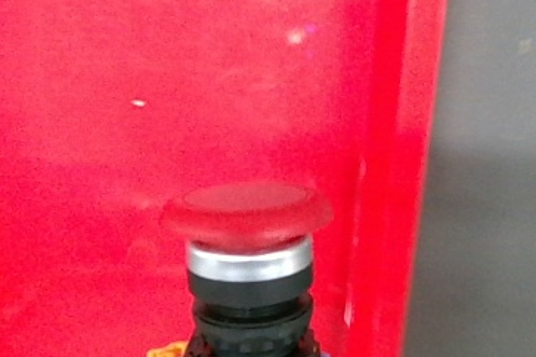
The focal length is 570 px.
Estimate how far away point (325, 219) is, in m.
0.135
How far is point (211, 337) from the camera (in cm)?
13.0
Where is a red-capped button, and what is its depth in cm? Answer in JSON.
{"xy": [239, 217], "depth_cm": 12.5}
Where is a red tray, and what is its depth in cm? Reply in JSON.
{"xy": [62, 46], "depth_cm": 26.3}
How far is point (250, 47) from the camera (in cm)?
26.0
